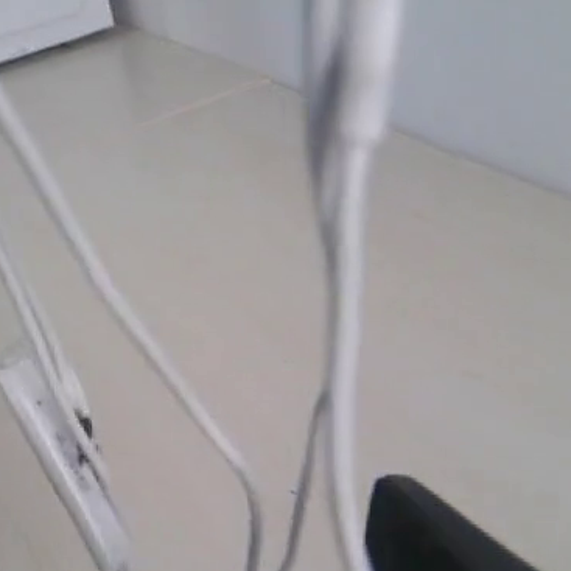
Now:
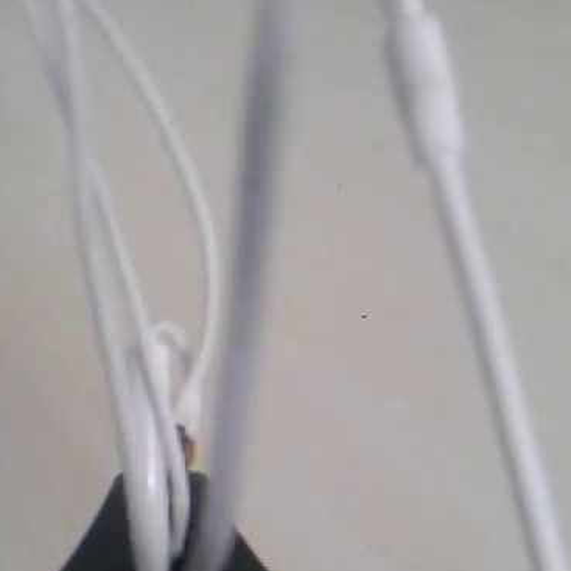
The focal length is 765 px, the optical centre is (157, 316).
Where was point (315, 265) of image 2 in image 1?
[251, 427]
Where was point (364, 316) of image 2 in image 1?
[290, 484]
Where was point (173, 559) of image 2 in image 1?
on the gripper
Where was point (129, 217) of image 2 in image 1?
[84, 346]
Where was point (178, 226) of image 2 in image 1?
[128, 364]
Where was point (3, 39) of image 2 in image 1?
out of view
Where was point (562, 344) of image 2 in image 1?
hidden
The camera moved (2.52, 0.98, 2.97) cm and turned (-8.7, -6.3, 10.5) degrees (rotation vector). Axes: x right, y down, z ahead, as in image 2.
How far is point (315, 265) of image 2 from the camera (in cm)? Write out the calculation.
Same point in image 1: (251, 427)
Lens distortion: small
Without the rotation = (251, 427) rotated by (8.7, 6.3, -10.5) degrees = (345, 285)
Disparity in x = 345 − 315 = 30 px
Pixels from centre = 345 − 157 = 188 px
Depth = (focal length × move right − pixels from centre × move ahead) / disparity = (765 × 2.52 − 188 × 2.97) / 30 = (1927.8 − 558.36) / 30 = 1369.44 / 30 = 45.6 cm
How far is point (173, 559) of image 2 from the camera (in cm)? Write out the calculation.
Same point in image 1: it moves with the camera, so can't triangulate
Estimated depth ≈ 9.5 cm
